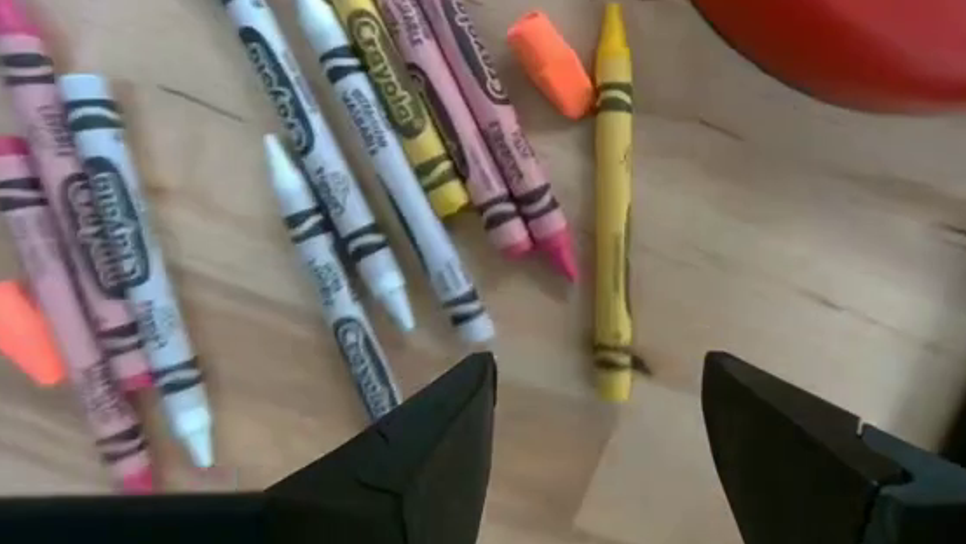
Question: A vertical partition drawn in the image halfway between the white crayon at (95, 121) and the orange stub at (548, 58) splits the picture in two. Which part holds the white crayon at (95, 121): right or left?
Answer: left

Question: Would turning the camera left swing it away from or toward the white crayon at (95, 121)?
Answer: toward

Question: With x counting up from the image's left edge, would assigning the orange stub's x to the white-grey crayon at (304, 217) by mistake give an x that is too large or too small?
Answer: too large

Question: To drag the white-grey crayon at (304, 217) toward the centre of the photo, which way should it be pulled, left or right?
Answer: right

